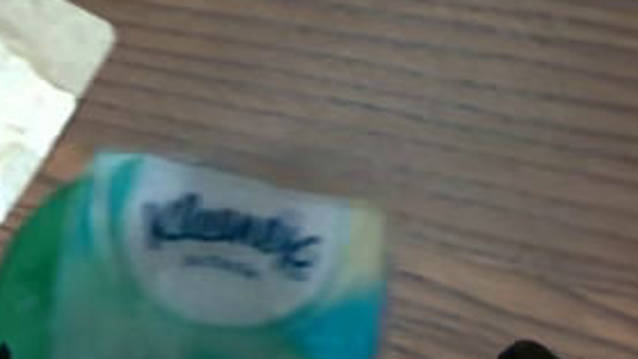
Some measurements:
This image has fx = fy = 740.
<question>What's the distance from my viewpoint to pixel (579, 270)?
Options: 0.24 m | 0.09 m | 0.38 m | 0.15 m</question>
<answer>0.24 m</answer>
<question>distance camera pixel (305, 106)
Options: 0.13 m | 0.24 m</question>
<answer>0.24 m</answer>
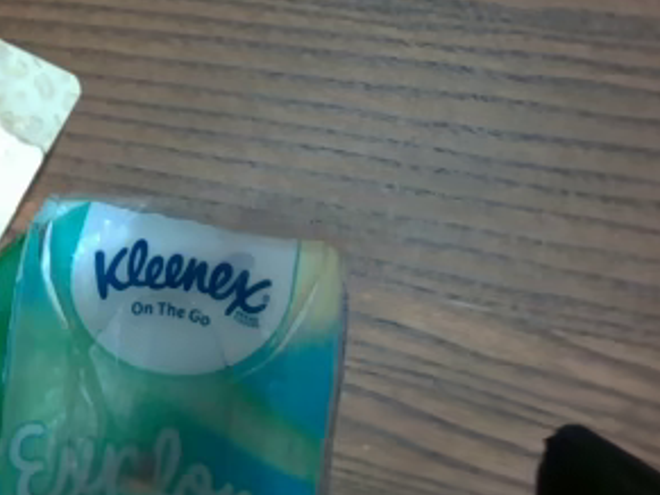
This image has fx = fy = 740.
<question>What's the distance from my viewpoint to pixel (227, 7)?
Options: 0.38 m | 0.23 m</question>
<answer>0.23 m</answer>
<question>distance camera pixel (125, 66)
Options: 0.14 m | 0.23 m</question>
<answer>0.23 m</answer>
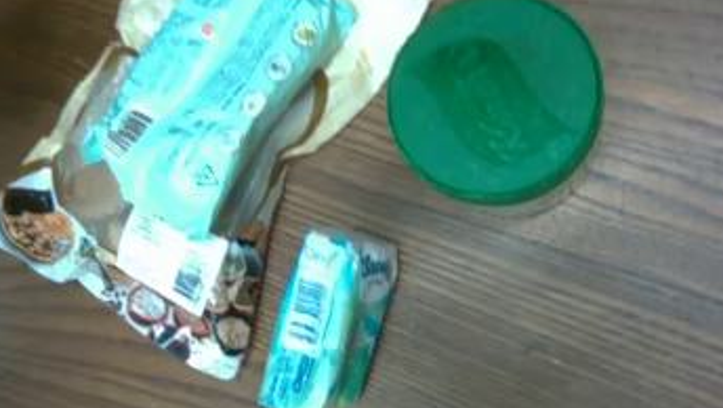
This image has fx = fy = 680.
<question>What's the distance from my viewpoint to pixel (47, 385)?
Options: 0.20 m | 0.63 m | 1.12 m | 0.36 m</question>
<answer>0.36 m</answer>
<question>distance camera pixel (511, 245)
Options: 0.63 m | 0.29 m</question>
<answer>0.29 m</answer>
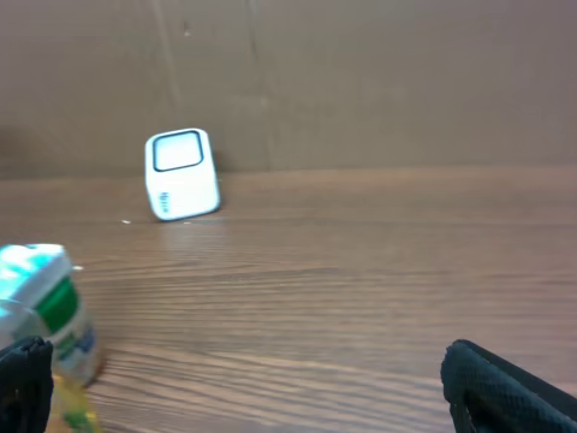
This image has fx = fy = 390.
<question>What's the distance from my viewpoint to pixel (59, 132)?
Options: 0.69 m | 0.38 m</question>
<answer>0.69 m</answer>
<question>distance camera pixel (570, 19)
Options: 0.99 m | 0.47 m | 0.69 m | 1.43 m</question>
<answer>0.47 m</answer>
